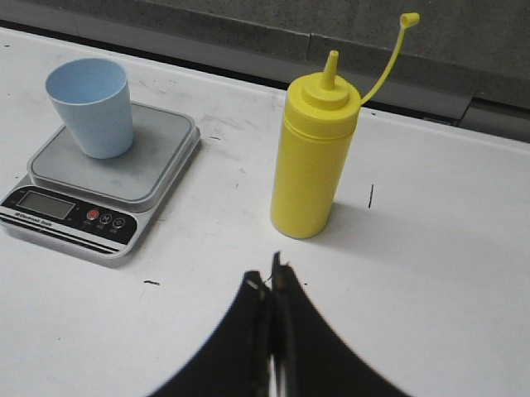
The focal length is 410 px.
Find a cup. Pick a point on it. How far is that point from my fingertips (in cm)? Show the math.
Where the fingertips would meet: at (273, 300), depth ≈ 11.7 cm
Cup: at (92, 108), depth ≈ 37.4 cm
Ahead = object depth − fingertip depth = 37.4 − 11.7 = 25.7 cm
Right of the fingertips ≈ -15.8 cm
Down from the fingertips ≈ -10.5 cm
Distance = √(ahead² + right² + down²) = √(25.7² + (-15.8)² + (-10.5)²) = 31.9 cm
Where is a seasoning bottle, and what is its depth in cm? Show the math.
Position in the image: (315, 161)
Opposite edges: (287, 95), (356, 126)
Size in the image = √((356 − 287)² + (126 − 95)²) = 76 px
Real size ≈ 6.2 cm
Distance from the camera = focal length × real size / size in the image = 410 × 6.2 / 76 = 33.4 cm
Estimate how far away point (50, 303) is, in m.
0.371
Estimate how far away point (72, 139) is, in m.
0.457
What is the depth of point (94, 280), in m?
0.388
